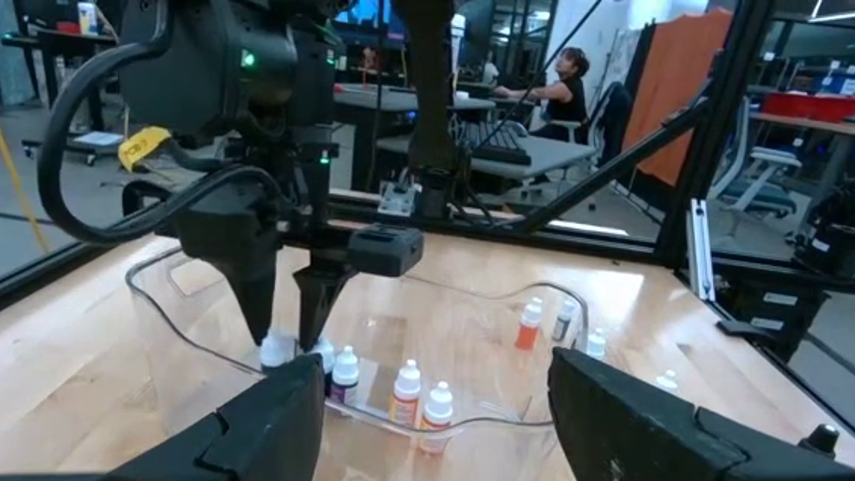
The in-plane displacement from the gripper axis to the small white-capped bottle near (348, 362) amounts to 39 mm to the left and 117 mm down.
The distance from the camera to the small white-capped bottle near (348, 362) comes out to 343 mm.
